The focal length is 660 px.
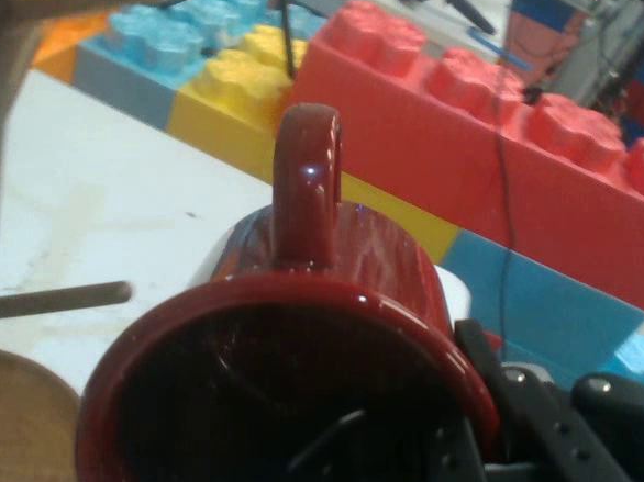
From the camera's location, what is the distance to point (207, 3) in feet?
3.538

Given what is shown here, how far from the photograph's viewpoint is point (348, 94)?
86.0 cm

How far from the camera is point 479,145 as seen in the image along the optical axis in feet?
2.797

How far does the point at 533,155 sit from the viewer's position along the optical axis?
2.772 ft

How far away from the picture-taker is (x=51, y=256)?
49.8 cm

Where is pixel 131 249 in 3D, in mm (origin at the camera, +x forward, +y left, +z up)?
(532, 151, -7)

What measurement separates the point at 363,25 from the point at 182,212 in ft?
1.290

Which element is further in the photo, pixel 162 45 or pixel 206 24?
pixel 206 24

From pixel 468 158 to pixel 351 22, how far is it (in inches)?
9.01

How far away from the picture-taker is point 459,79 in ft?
2.731

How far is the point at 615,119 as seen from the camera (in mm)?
1986

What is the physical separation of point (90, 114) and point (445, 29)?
839mm

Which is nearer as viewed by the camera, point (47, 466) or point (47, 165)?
point (47, 466)

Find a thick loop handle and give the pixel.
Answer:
[307,187]

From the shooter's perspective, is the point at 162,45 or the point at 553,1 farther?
the point at 553,1

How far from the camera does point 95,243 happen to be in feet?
1.717

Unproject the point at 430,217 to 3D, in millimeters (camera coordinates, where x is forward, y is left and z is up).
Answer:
(925, -151, 32)

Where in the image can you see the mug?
(300, 367)

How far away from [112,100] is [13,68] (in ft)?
2.503
